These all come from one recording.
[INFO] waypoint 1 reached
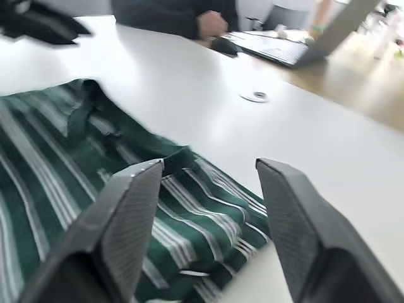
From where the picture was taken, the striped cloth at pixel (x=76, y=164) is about 0.193m away.
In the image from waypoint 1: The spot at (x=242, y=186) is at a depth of 0.195m.
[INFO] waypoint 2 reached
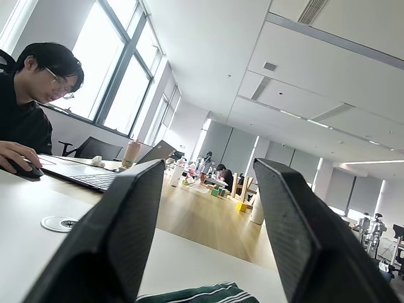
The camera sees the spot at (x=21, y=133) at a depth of 0.788m.
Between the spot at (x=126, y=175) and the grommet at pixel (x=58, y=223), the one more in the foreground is the spot at (x=126, y=175).
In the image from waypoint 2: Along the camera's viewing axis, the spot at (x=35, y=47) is 0.731m out.
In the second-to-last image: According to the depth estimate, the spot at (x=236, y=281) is 0.139m from the camera.
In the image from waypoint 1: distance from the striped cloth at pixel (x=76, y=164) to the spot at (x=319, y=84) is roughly 0.508m
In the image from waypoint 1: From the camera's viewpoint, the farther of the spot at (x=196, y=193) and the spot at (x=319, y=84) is the spot at (x=319, y=84).
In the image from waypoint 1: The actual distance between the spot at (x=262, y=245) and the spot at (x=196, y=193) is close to 0.072m.
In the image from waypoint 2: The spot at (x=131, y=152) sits 1.110m from the camera.
